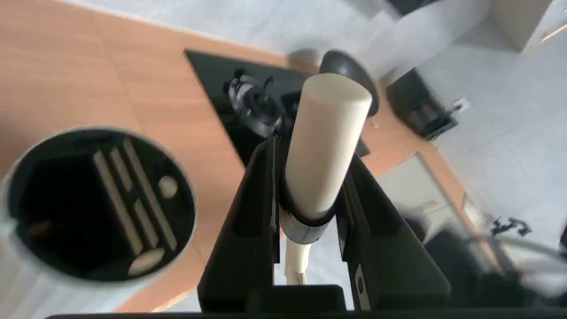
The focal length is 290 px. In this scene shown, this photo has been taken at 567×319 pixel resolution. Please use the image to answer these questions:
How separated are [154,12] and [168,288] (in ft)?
2.006

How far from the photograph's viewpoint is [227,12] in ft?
2.270

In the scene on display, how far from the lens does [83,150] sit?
0.229m

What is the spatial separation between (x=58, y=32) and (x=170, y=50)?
0.246m

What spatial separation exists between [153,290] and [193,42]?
62.8 centimetres

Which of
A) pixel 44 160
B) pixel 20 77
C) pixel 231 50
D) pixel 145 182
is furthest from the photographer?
pixel 231 50

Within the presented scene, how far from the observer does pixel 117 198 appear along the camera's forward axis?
231 mm

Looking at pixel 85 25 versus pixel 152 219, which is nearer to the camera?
pixel 152 219

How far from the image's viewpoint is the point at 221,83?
2.494 feet

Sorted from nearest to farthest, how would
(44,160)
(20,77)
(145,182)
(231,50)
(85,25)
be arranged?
1. (44,160)
2. (145,182)
3. (20,77)
4. (85,25)
5. (231,50)

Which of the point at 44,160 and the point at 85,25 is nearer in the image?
the point at 44,160

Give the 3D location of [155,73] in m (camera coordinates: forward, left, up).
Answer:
(0.632, 0.290, 0.201)

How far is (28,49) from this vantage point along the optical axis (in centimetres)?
44.8

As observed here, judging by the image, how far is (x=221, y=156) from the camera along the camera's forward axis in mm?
653

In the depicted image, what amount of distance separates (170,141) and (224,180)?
138mm

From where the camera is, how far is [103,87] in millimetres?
514

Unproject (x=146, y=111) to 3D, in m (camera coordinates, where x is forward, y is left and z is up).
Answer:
(0.560, 0.274, 0.103)

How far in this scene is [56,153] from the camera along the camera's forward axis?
0.212 m

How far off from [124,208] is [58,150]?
0.065m

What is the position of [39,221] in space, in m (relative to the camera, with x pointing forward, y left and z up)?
(0.188, 0.166, -0.039)

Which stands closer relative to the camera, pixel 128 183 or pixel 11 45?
pixel 128 183

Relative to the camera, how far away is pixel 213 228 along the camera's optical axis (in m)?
0.536

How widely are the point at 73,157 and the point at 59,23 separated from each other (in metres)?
0.455
